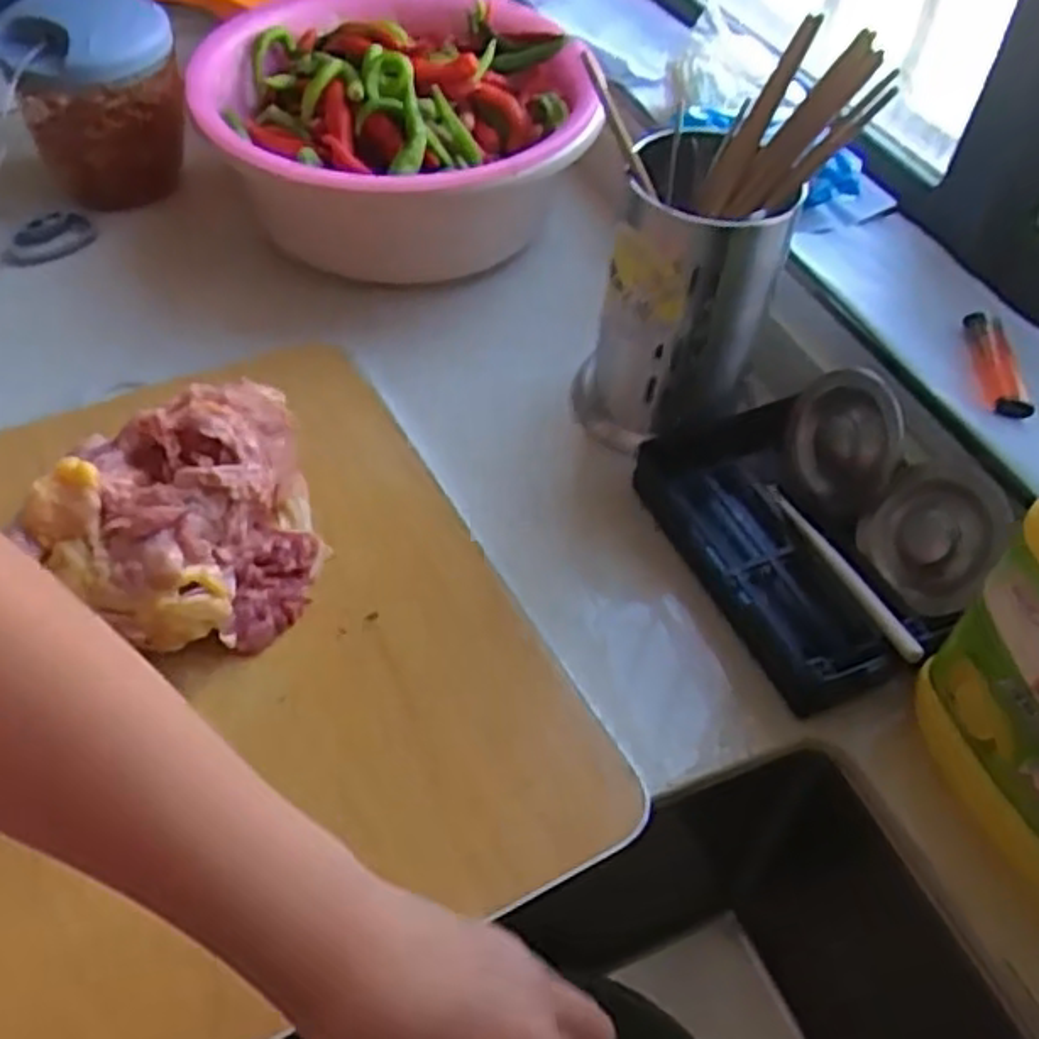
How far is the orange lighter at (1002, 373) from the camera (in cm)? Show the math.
Edge pixels: (975, 311), (1015, 420)
Physical size: about 6.8 cm
Size in the image = sqrt((1015 - 975)^2 + (420 - 311)^2) = 116 px
Focal length: about 970 px
Distance from the camera = focal length * physical size / size in the image = 970 * 6.8 / 116 = 56.9 cm
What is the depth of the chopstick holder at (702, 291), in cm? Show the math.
Edge pixels: (719, 132), (624, 452)
Physical size: about 20.5 cm
Size in the image = sqrt((719 - 624)^2 + (452 - 132)^2) = 334 px
Distance from the camera = focal length * physical size / size in the image = 970 * 20.5 / 334 = 59.5 cm
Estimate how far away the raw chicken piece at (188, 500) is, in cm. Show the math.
Edge pixels: (12, 536), (321, 538)
Physical size: about 16.2 cm
Size in the image = sqrt((321 - 12)^2 + (538 - 536)^2) = 309 px
Distance from the camera = focal length * physical size / size in the image = 970 * 16.2 / 309 = 50.9 cm
